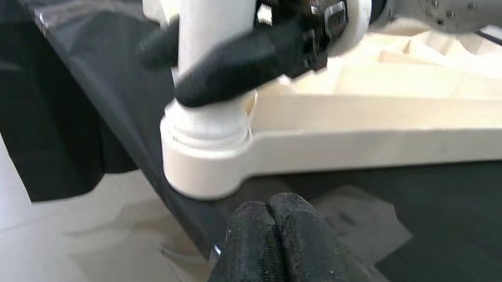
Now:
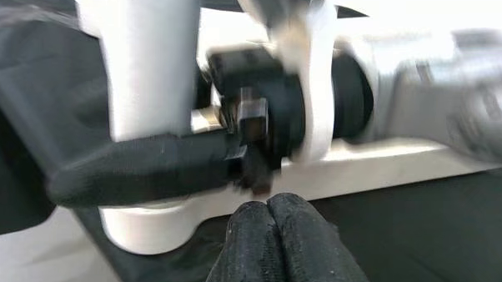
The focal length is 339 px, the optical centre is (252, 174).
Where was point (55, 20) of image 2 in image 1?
[124, 10]
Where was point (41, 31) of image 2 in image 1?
[112, 19]
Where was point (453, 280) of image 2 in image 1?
out of view
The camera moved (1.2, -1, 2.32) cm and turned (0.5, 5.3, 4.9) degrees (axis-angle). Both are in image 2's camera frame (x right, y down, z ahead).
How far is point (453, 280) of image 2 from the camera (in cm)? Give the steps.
Same point in image 1: out of view, so can't triangulate
Depth by eye ≈ 23.1 cm
